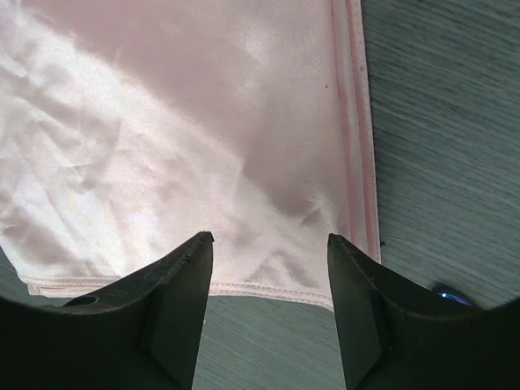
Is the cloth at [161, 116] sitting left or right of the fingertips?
left
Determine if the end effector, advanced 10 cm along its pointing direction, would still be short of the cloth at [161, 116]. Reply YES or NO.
NO
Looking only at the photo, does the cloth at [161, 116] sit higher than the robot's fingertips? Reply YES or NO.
YES
